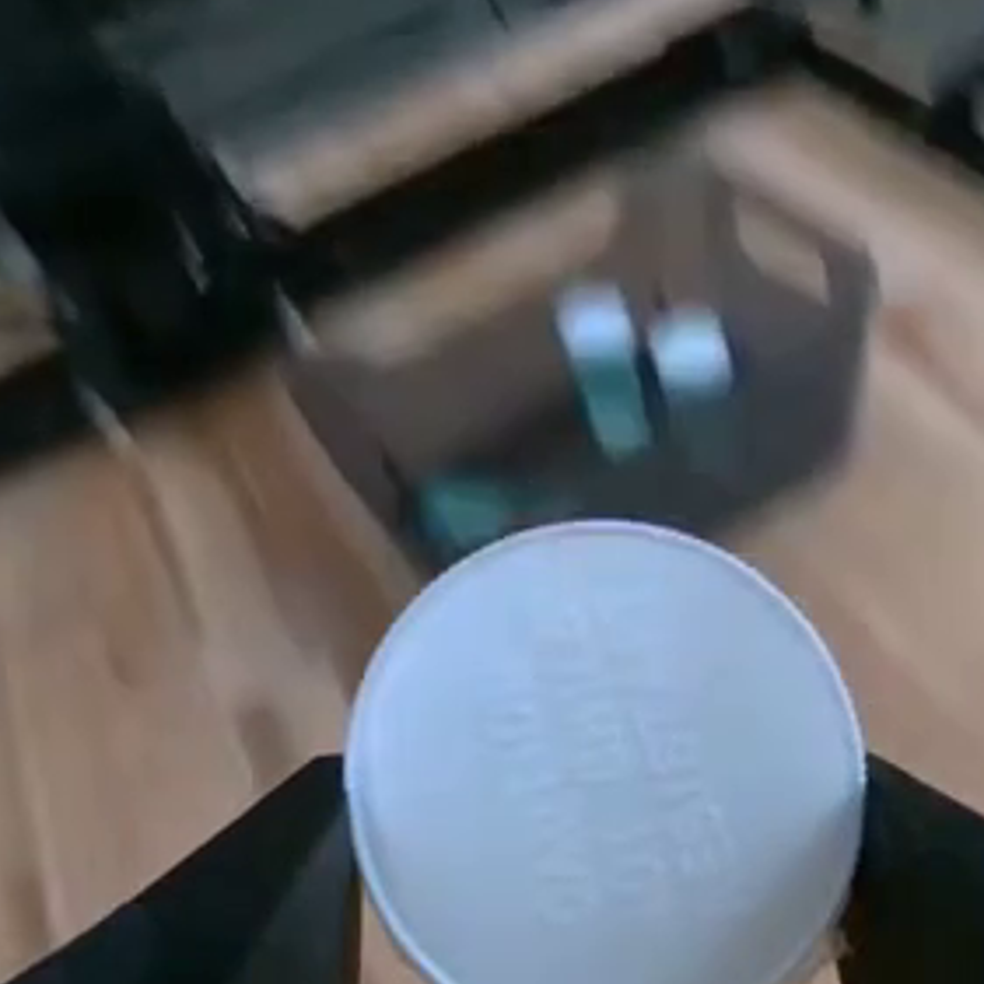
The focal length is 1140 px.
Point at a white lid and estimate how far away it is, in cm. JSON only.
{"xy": [604, 761], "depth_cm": 9.6}
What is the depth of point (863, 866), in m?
0.09
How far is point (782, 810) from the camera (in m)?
0.10
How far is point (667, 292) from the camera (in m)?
0.50
